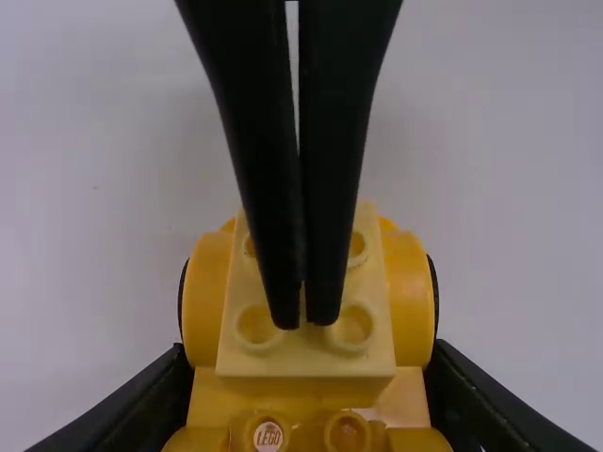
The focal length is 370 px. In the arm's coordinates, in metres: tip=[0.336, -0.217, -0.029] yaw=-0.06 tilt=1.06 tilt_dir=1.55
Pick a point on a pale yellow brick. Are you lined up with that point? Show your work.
Pale yellow brick: pixel (303, 362)
Spot straight below the gripper: (311, 362)
Error right in the image: about 0.001 m
Error up in the image: about -0.007 m
Image right, in the arm's axes = (cos(yaw), sin(yaw)) = (cos(-0.06), sin(-0.06)) = (0.998, -0.060)
Image up, in the arm's axes = (-sin(yaw), cos(yaw)) = (0.060, 0.998)
Move = error right * image right + error up * image up = 0.001 * (0.998, -0.060) + (-0.007) * (0.060, 0.998) = (0.001, -0.007) m
Goal = tip + move = (0.336, -0.217) + (0.001, -0.007) = (0.337, -0.224) m
Distance to move = sqrt(0.001^2 + (-0.007)^2) = 0.007 m
Lined up (within 0.02 m)? 0.007 < 0.02, so yes
